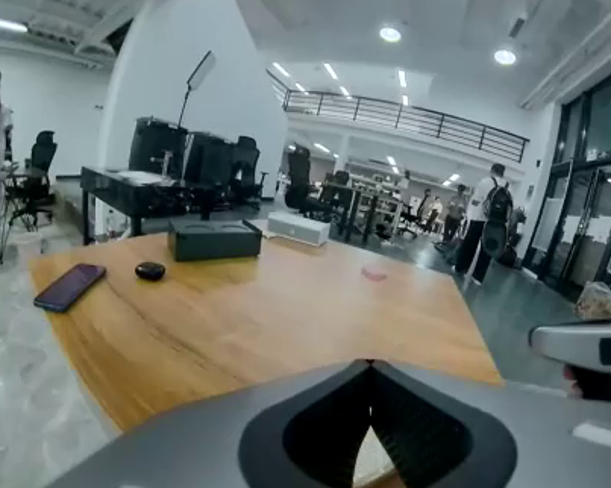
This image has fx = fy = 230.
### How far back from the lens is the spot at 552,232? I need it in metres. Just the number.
2.974

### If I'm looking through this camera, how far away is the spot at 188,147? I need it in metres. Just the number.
2.964

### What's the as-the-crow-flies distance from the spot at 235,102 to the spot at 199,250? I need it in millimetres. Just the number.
3816

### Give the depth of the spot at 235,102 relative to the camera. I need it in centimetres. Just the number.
349.6

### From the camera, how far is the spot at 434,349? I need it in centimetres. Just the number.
37.8

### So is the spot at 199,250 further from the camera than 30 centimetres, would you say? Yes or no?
Yes.

